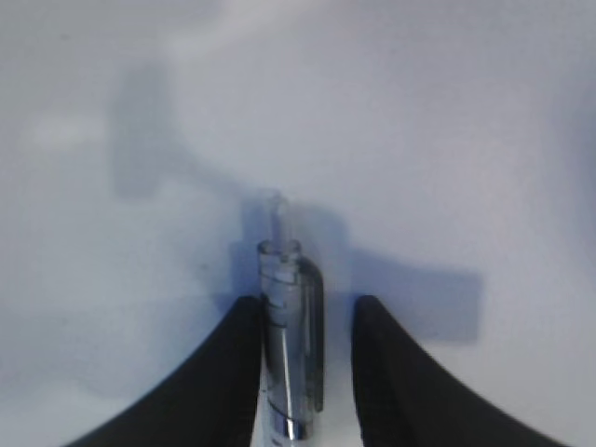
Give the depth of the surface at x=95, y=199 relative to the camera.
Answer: Roughly 4 in
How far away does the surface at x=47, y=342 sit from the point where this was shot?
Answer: Roughly 5 in
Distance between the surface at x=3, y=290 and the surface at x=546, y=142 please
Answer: Roughly 5 in
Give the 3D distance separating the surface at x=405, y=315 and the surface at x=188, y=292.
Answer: Roughly 2 in
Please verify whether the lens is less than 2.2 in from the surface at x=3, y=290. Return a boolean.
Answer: False
